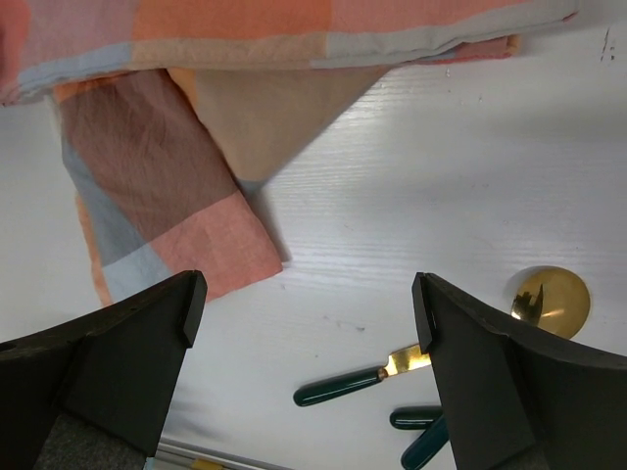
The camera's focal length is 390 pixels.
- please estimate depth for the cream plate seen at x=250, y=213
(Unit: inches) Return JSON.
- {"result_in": null}
- What depth would a depth sensor at the camera report for the cloth seen at x=168, y=187? (Unit: inches) Return JSON.
- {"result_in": 9.8}
